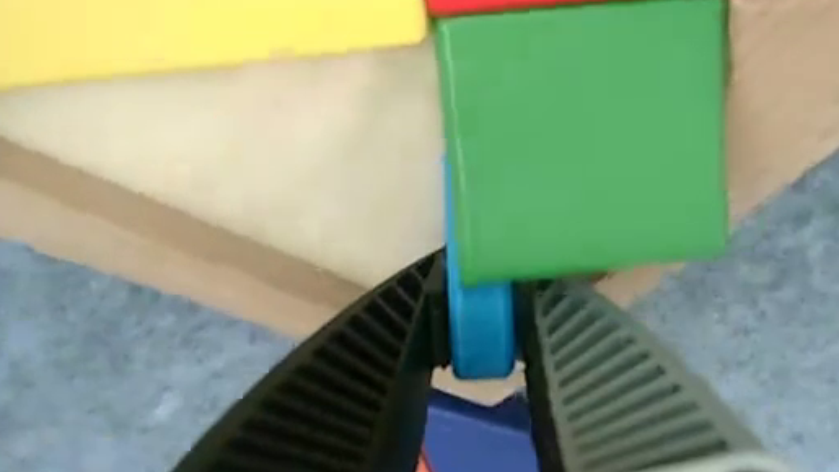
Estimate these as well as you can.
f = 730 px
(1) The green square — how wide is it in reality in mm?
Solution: about 36 mm
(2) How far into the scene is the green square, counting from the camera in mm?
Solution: about 95 mm
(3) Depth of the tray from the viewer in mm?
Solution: about 104 mm
